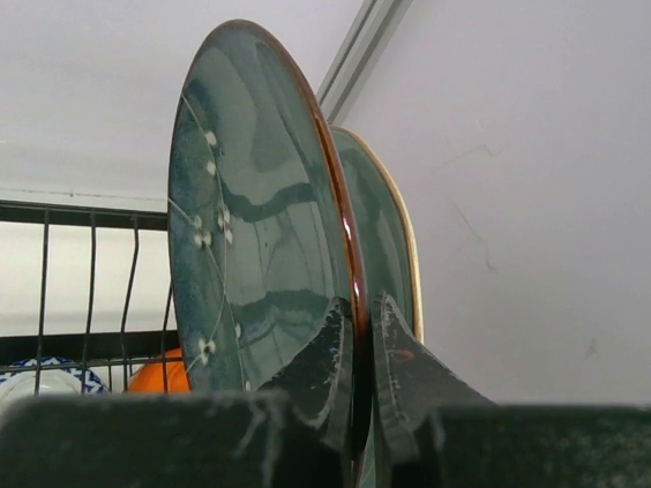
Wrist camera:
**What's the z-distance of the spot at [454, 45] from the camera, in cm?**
About 41.3 centimetres.

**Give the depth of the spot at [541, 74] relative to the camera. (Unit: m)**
About 0.335 metres.

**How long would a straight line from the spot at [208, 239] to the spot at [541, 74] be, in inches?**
About 10.0 inches.

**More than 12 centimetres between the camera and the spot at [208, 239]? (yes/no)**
Yes.

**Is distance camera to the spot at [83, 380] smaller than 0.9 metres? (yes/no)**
Yes.

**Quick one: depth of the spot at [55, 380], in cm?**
About 40.8 centimetres.

